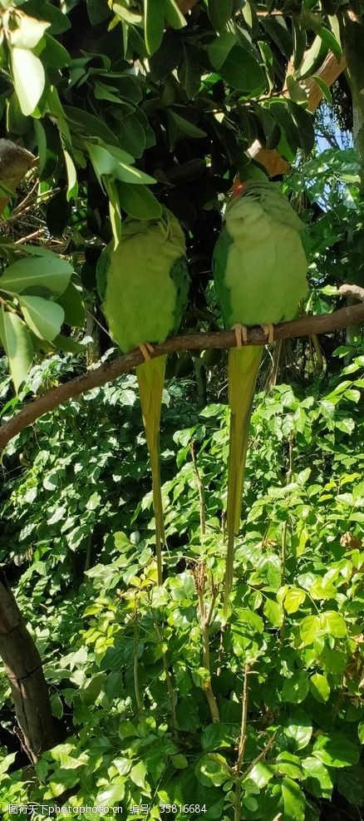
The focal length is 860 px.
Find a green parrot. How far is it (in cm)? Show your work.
Position in the image: (253, 300)
Edge pixels: (226, 606), (266, 184)
Size in pixels = sqrt((266 - 226)**2 + (606 - 184)**2) = 424 px
Physical size ~ 52.7 cm
Depth = focal length * physical size / size in pixels = 860 * 52.7 / 424 = 106.9 cm
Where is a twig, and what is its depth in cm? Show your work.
Position in the image: (204, 633)
Edge pixels: (199, 561), (214, 723)
Size in pixels = sqrt((214 - 199)**2 + (723 - 561)**2) = 163 px
Physical size ~ 21.4 cm
Depth = focal length * physical size / size in pixels = 860 * 21.4 / 163 = 112.9 cm
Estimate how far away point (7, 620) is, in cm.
125.4
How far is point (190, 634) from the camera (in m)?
1.20
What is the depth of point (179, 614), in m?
1.19
